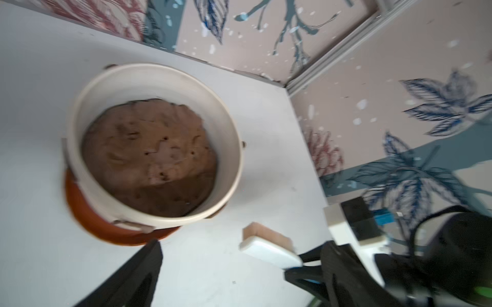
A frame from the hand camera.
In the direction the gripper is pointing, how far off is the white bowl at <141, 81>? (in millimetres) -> approximately 194 mm
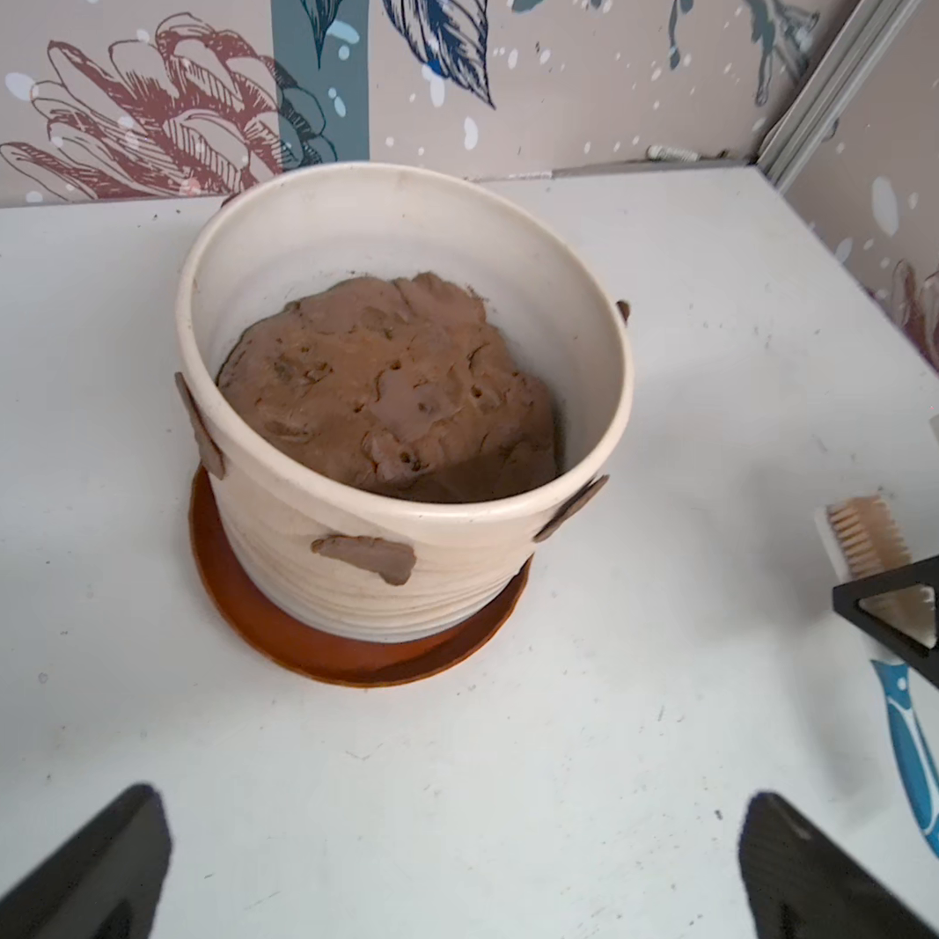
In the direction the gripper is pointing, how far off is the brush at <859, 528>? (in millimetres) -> approximately 254 mm
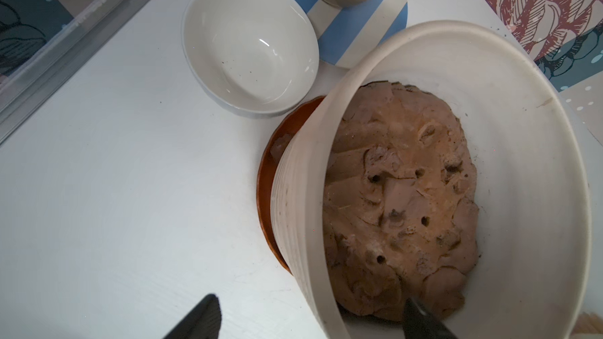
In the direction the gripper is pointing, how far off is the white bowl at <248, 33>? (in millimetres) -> approximately 211 mm
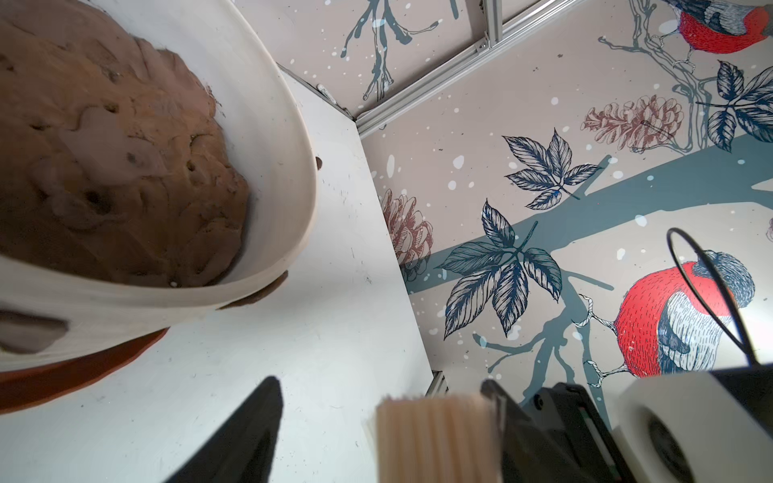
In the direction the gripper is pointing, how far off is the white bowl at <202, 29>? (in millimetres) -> approximately 167 mm
